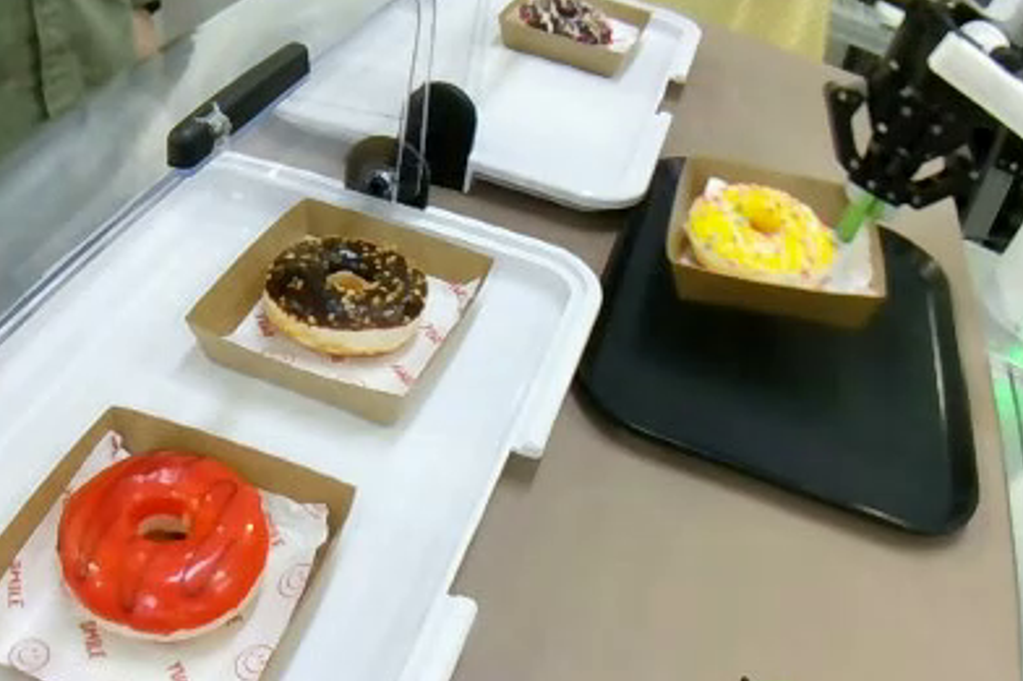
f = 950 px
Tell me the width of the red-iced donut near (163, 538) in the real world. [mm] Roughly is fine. 88 mm
